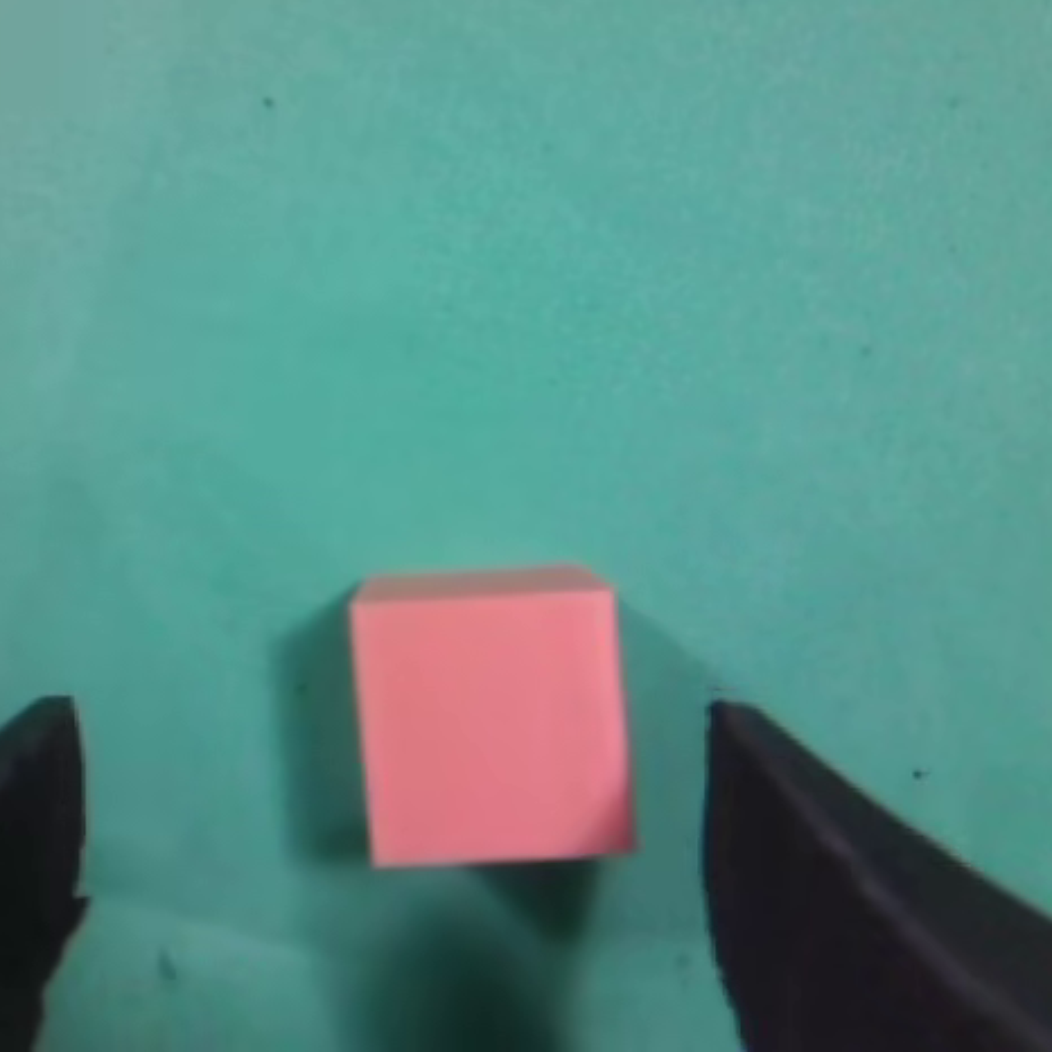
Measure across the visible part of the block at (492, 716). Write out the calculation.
Physical size ~ 3.4 cm
Edge pixels: (358, 724), (627, 710)
Size in the image = sqrt((627 - 358)**2 + (724 - 710)**2) = 269 px
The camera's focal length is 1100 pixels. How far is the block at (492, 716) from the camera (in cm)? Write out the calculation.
Depth = focal length * physical size / size in the image = 1100 * 3.4 / 269 = 13.9 cm
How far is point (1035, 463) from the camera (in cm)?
16.5
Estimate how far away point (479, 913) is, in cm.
17.2
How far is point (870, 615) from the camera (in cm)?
16.8
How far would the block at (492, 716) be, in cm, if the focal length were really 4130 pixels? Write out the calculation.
Depth = focal length * physical size / size in the image = 4130 * 3.4 / 269 = 52.2 cm
